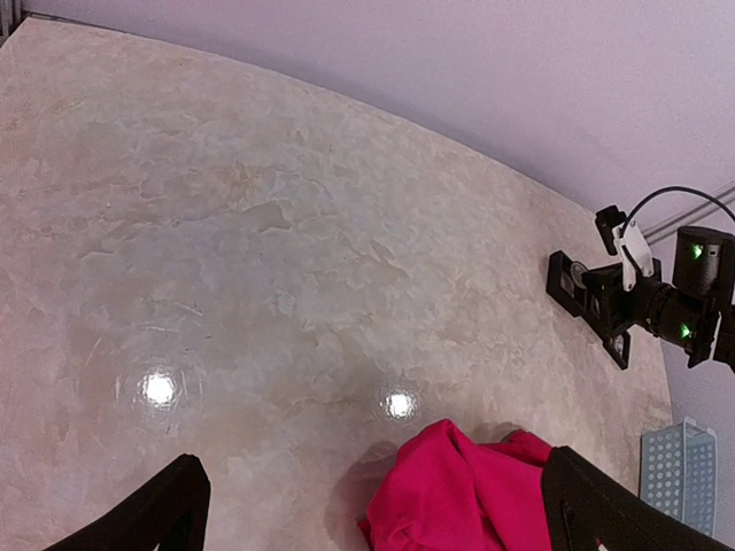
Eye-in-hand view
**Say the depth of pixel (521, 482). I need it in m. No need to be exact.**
Approximately 0.25 meters

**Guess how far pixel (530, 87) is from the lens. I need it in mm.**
Approximately 450 millimeters

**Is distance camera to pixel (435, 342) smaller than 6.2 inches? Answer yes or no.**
No

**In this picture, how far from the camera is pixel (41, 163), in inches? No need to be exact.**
Approximately 10 inches

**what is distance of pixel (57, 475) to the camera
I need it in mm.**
Approximately 183 millimeters

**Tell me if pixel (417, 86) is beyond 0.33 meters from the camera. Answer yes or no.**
Yes

